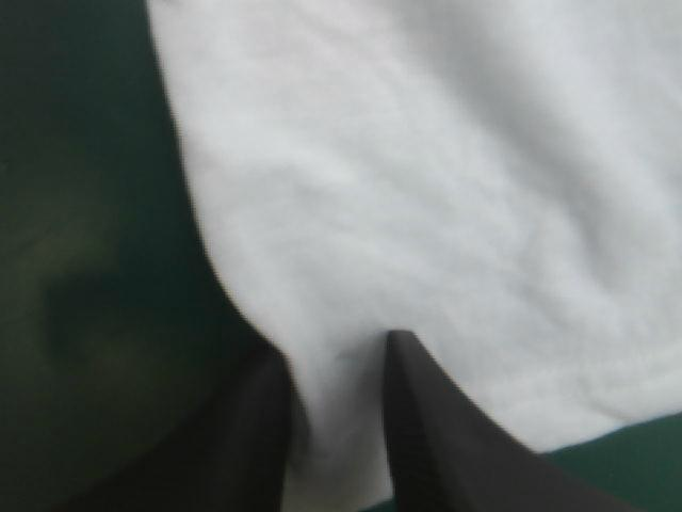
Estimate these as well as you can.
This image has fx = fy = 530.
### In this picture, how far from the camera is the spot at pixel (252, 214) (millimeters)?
108 mm

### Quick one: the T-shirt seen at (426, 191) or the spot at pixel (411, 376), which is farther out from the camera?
The T-shirt seen at (426, 191)

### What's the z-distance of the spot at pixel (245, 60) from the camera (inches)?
4.0 in

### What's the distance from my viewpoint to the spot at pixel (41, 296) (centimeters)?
10.7 cm

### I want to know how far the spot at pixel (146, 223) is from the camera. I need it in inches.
4.2 in

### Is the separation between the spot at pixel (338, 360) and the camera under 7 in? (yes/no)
Yes

